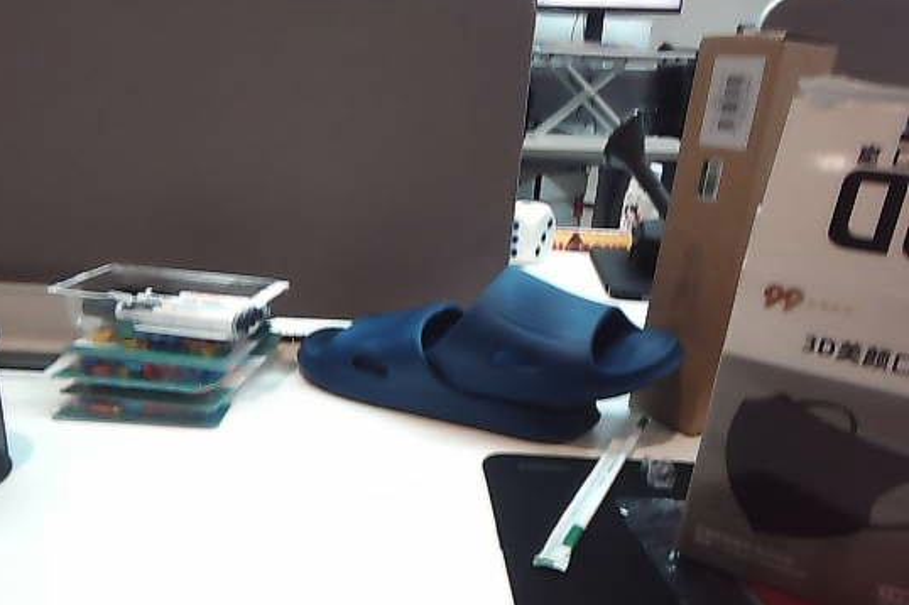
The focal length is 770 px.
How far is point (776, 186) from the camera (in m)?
0.365
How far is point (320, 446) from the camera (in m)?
0.574
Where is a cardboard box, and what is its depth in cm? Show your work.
Position in the image: (749, 75)
Opposite edges: (639, 409), (774, 33)
Size in the image = sqrt((774 - 639)**2 + (409 - 33)**2) = 400 px
Physical size ~ 29.0 cm
Depth = focal length * physical size / size in the image = 770 * 29.0 / 400 = 55.8 cm
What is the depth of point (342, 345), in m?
0.668
